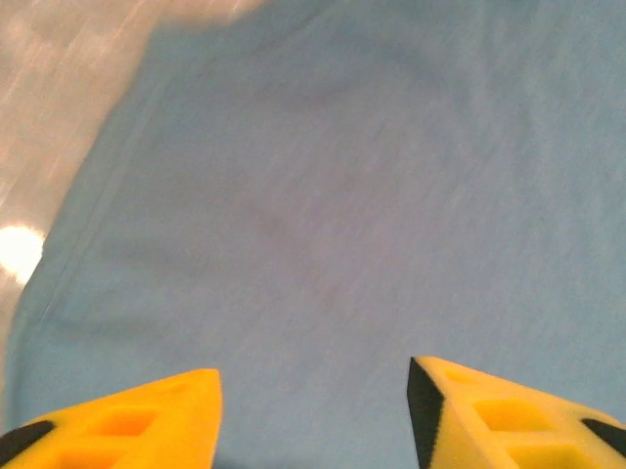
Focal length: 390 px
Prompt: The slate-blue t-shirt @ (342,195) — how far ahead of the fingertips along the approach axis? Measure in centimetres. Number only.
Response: 13.1

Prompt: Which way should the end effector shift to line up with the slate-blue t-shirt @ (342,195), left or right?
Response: right

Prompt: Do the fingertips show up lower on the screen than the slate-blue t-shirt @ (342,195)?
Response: yes

